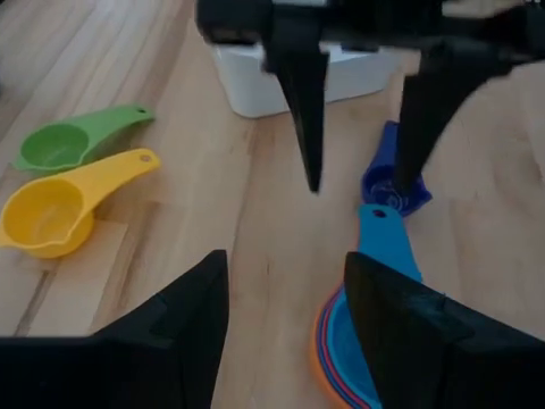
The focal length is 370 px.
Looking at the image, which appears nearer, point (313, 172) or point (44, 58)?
point (313, 172)

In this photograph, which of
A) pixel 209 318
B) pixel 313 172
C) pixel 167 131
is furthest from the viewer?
pixel 167 131

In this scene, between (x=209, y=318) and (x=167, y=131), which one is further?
(x=167, y=131)

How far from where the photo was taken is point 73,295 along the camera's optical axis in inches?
11.04

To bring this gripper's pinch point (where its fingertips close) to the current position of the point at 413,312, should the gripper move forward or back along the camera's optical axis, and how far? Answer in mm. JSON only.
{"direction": "back", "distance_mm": 39}

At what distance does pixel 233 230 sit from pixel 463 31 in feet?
0.702

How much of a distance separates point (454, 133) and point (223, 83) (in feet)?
0.832

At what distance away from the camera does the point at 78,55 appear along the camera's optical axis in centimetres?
43.9

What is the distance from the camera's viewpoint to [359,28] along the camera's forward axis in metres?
0.181

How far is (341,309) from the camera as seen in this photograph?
0.231 meters

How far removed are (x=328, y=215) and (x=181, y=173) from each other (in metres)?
0.144

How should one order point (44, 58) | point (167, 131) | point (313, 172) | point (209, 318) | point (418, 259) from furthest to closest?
1. point (44, 58)
2. point (167, 131)
3. point (418, 259)
4. point (313, 172)
5. point (209, 318)

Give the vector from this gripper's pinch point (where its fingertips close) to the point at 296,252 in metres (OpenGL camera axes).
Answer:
(0.014, -0.020, -0.199)

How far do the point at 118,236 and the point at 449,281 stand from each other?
0.907 feet

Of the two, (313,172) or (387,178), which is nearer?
(313,172)

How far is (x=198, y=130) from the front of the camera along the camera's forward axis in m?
0.379

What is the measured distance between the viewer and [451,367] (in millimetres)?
60

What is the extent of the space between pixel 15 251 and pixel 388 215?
303mm

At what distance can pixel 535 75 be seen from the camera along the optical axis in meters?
0.444

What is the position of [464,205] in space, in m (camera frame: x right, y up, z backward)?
(0.176, -0.001, -0.340)

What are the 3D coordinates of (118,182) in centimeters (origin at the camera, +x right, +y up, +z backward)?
(-13.0, 1.9, -30.5)

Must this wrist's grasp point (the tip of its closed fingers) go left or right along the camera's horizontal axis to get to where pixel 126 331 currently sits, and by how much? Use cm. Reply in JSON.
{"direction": "left", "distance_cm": 3.0}

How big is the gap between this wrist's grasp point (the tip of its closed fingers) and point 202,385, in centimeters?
4.4

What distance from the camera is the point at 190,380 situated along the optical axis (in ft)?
0.211

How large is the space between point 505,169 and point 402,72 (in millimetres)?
162

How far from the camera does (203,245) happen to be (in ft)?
1.011

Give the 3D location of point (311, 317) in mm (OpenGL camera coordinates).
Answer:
(30, -86, -280)
